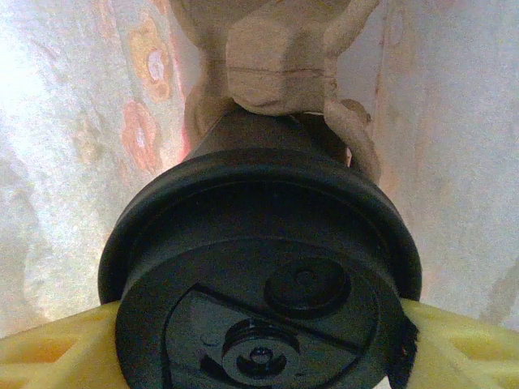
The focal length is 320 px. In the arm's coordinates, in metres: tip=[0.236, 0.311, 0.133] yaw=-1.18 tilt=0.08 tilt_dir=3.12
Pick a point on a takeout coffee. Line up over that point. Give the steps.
Takeout coffee: at (259, 276)
Going straight down, the gripper lands at: (260, 315)
Error right in the image ~ 0.000 m
Error up in the image ~ 0.027 m
Image right, in the arm's axes = (cos(yaw), sin(yaw)) = (cos(-1.18), sin(-1.18)) = (0.381, -0.925)
Image up, in the arm's axes = (-sin(yaw), cos(yaw)) = (0.925, 0.381)
Move = error right * image right + error up * image up = 0.000 * (0.381, -0.925) + 0.027 * (0.925, 0.381) = (0.025, 0.010) m
New position = tip + move = (0.236, 0.311) + (0.025, 0.010) = (0.261, 0.321) m
Distance to move = sqrt(0.025**2 + 0.010**2) = 0.027 m
Lined up before moving (within 0.02 m)? 0.027 >= 0.02, so no
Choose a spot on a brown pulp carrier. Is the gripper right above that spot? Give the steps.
Brown pulp carrier: at (280, 53)
Going straight down, the gripper lands at: (260, 315)
Error right in the image ~ 0.006 m
Error up in the image ~ 0.065 m
Image right, in the arm's axes = (cos(yaw), sin(yaw)) = (cos(-1.18), sin(-1.18)) = (0.381, -0.925)
Image up, in the arm's axes = (-sin(yaw), cos(yaw)) = (0.925, 0.381)
Move = error right * image right + error up * image up = 0.006 * (0.381, -0.925) + 0.065 * (0.925, 0.381) = (0.062, 0.019) m
New position = tip + move = (0.236, 0.311) + (0.062, 0.019) = (0.298, 0.330) m
Distance to move = sqrt(0.062**2 + 0.019**2) = 0.065 m
Lined up (within 0.02 m)? 0.065 >= 0.02, so no
